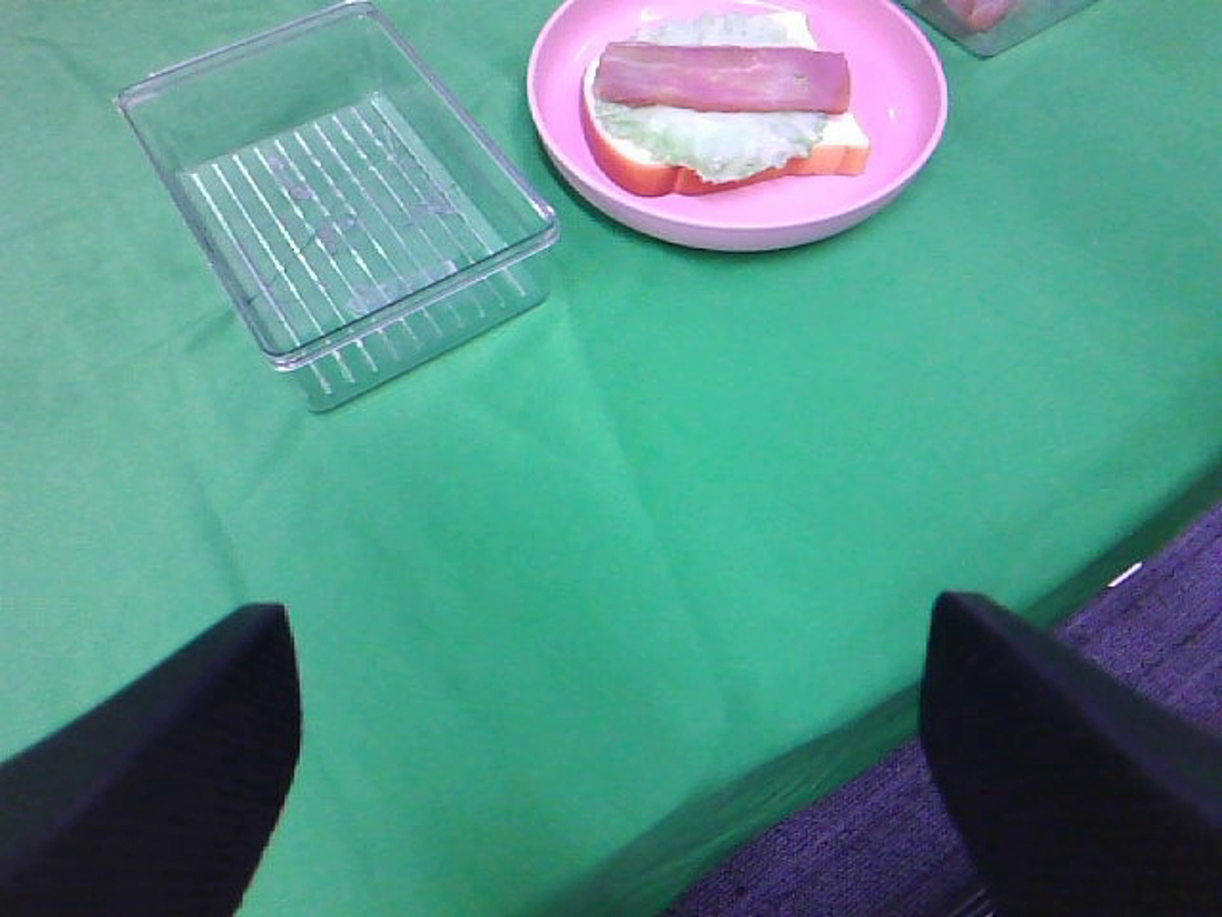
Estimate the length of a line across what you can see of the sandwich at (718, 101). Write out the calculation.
Real span ≈ 13.5 cm
Opposite edges: (582, 119), (851, 85)
Span in pixels = √((851 - 582)² + (119 - 85)²) = 271 px
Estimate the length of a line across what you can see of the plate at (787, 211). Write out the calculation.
Real span ≈ 19.9 cm
Opposite edges: (535, 125), (944, 125)
Span in pixels = 944 - 535 = 409 px
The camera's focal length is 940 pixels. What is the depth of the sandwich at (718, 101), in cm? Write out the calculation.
Depth = focal length · real span / span in pixels = 940 · 13.5 / 271 = 46.8 cm
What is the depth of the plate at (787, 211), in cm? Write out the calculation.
Depth = focal length · real span / span in pixels = 940 · 19.9 / 409 = 45.7 cm
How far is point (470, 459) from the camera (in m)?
0.398
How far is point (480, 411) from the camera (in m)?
0.411
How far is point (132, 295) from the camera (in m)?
0.444
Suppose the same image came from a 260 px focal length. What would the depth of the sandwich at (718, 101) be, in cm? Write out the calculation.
Depth = focal length · real span / span in pixels = 260 · 13.5 / 271 = 13.0 cm
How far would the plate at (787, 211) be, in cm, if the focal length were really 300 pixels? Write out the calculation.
Depth = focal length · real span / span in pixels = 300 · 19.9 / 409 = 14.6 cm
